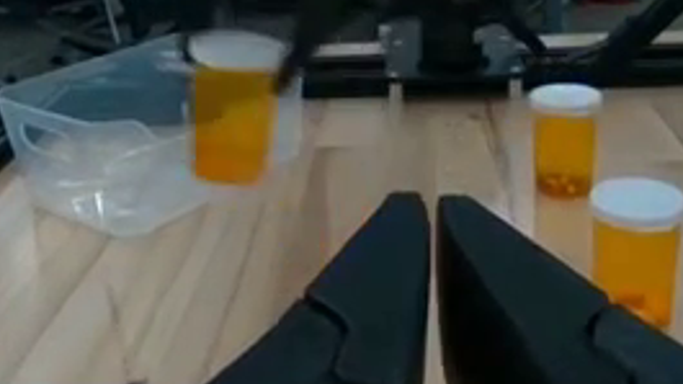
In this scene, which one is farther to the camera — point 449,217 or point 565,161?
point 565,161

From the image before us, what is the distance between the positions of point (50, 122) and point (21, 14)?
184.62 inches

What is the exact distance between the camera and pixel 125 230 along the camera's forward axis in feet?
1.81

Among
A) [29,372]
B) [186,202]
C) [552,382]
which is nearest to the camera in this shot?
[552,382]

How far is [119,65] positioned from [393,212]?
2.027 feet

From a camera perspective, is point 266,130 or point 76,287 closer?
point 266,130

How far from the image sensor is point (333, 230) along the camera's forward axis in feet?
1.76

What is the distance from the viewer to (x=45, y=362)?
43.4 cm

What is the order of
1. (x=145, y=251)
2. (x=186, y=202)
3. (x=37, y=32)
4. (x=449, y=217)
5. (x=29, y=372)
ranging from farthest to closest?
(x=37, y=32), (x=186, y=202), (x=145, y=251), (x=29, y=372), (x=449, y=217)

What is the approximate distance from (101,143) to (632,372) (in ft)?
1.63

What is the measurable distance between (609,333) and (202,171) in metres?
0.39

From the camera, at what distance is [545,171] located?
0.56 metres

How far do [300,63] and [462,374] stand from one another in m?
0.33

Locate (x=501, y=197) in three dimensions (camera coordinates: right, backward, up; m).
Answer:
(0.108, -0.563, -0.002)

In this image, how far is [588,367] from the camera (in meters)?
0.06

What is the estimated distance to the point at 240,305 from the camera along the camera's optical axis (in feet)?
1.53

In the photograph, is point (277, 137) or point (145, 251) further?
point (277, 137)

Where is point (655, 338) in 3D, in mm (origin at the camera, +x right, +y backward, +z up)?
(26, -69, -12)

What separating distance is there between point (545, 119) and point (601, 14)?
3.24 m

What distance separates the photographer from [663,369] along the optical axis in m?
0.06

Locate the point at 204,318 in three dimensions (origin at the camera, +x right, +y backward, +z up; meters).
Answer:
(-0.073, -0.460, -0.066)

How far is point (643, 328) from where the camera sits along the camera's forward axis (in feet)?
0.23

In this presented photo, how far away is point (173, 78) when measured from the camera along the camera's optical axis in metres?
0.72
